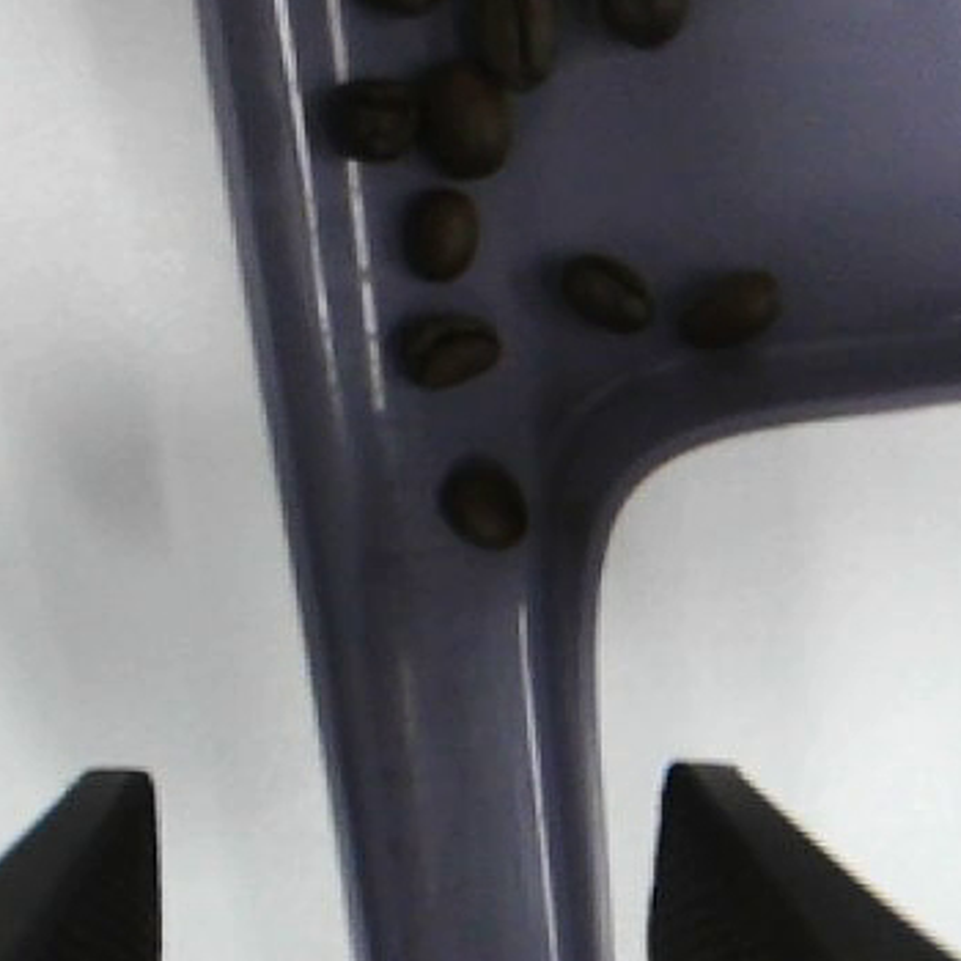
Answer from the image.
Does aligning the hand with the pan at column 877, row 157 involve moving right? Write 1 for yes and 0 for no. 1
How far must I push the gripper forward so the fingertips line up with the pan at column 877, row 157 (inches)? about 1.9 inches
